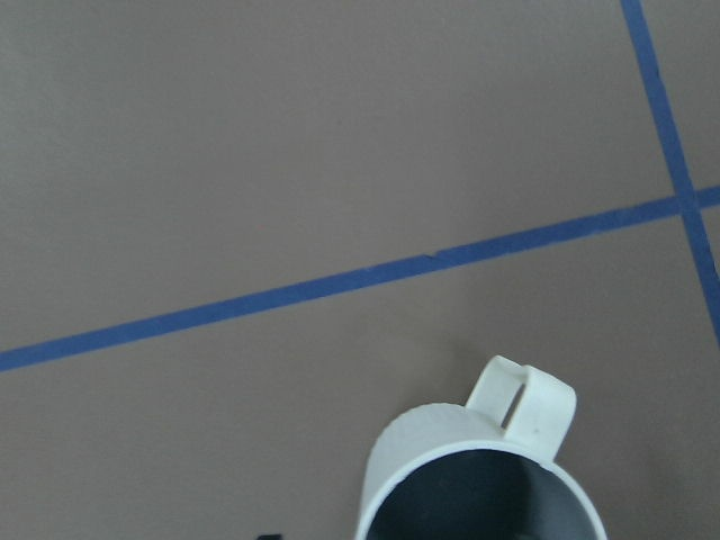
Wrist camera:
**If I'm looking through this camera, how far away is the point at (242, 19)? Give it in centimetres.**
28.1 centimetres

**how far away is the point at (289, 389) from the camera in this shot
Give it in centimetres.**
26.6 centimetres

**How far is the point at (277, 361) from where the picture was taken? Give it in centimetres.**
26.8 centimetres

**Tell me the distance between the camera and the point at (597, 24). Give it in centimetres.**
27.4 centimetres

